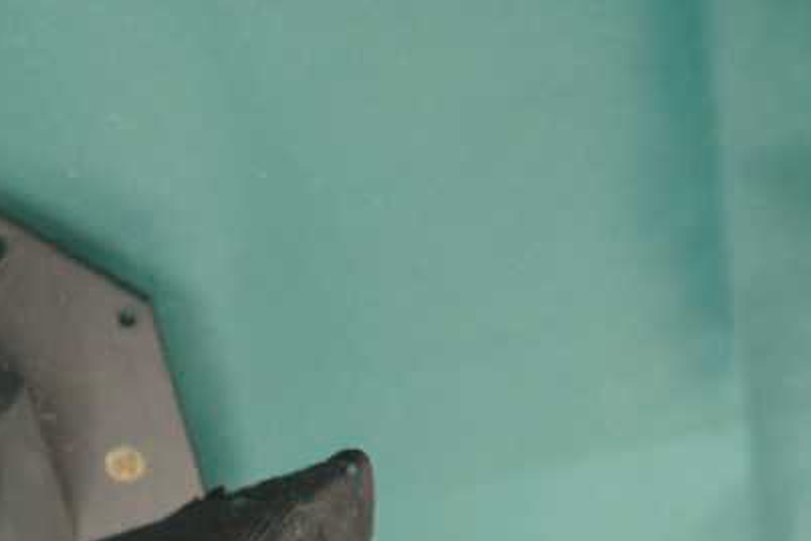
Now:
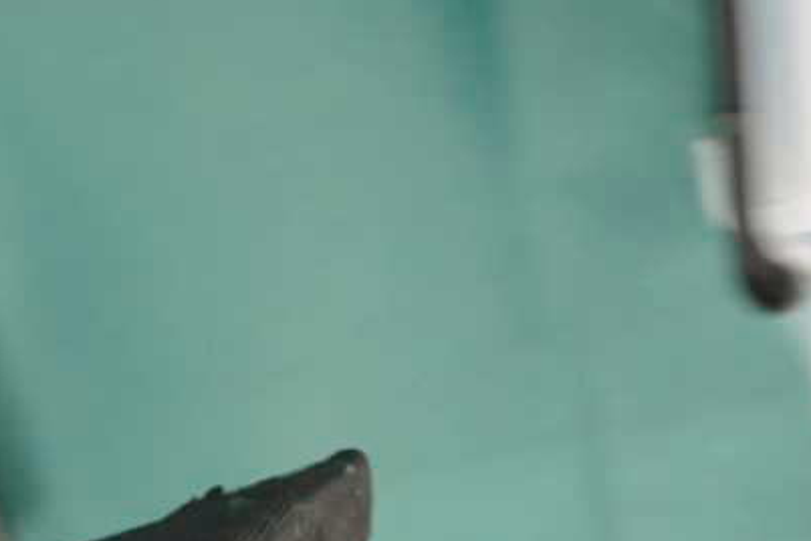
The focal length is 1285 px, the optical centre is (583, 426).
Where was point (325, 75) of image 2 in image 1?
[537, 57]
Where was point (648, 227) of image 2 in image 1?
out of view
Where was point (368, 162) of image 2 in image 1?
[570, 144]
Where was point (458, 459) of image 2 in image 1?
[633, 441]
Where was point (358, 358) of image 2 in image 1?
[545, 339]
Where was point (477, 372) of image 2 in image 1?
[657, 354]
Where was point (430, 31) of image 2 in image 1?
[639, 16]
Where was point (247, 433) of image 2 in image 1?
[432, 415]
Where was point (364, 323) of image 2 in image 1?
[553, 305]
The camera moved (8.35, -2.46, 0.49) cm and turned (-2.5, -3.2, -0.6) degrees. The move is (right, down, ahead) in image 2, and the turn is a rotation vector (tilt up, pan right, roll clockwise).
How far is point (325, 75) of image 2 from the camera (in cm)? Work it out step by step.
In image 1: (537, 57)
Lens distortion: small
With the camera's turn undone = (537, 57) rotated by (2.5, 3.2, 0.6) degrees = (613, -4)
Disparity in x = 613 - 325 = 288 px
Pixels from centre = 613 - 583 = 30 px
Depth = (focal length * move right - pixels from centre * move ahead) / disparity = (1285 * 8.35 - 30 * 0.49) / 288 = (10729.75 - 14.7) / 288 = 10715.05 / 288 = 37.2 cm
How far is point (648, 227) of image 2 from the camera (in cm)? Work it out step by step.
In image 1: out of view, so can't triangulate
Depth ≈ 40.8 cm
